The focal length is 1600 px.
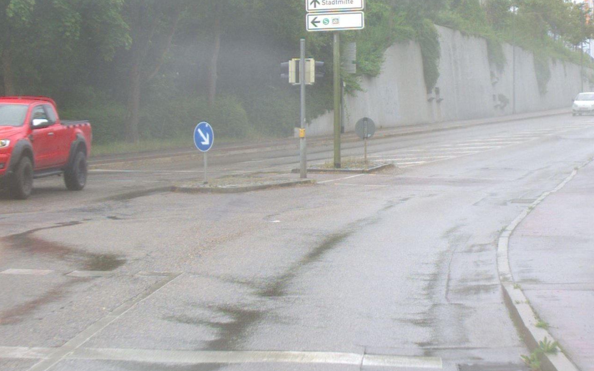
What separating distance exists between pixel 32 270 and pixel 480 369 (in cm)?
772

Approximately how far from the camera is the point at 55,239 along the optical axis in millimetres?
21890

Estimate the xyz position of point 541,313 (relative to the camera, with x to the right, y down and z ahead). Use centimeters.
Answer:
(197, 103, 1290)

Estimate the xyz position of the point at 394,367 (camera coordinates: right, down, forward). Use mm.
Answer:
(647, 1209, 10672)

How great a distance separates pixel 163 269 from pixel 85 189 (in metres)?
17.3

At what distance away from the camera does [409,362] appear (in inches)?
439

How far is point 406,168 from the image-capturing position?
43404 millimetres

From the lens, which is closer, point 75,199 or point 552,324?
point 552,324

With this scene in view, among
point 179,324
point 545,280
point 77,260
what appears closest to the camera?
point 179,324

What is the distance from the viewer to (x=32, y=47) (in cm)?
4987

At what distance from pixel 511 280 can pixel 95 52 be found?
3209 centimetres

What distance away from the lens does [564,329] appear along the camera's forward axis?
38.9 ft

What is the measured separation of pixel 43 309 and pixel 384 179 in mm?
25438

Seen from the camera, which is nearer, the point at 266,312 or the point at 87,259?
the point at 266,312

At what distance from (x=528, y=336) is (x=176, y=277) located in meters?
5.91

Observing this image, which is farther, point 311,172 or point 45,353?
point 311,172

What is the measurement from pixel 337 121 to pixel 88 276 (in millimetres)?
52752

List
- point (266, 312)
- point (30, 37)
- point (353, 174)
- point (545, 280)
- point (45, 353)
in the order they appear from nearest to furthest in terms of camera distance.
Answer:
point (45, 353)
point (266, 312)
point (545, 280)
point (353, 174)
point (30, 37)

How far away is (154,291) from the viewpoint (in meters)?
15.4

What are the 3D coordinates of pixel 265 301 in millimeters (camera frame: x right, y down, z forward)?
(-294, 1079, 14947)

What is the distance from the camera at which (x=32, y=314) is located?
44.8 feet

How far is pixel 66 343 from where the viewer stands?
1181 cm

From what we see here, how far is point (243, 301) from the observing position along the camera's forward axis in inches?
583
